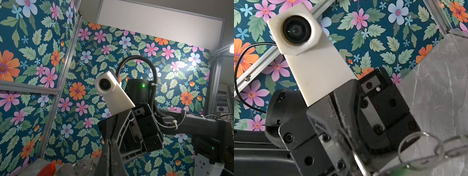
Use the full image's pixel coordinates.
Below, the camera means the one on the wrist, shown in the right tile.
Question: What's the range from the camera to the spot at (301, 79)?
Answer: 17.5 centimetres

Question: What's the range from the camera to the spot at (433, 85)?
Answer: 64.1 centimetres

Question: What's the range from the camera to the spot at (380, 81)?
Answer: 18.9 centimetres

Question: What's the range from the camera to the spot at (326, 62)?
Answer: 17.8 centimetres

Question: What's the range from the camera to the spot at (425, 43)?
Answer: 82.2 centimetres

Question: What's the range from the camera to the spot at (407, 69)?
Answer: 85.0 centimetres

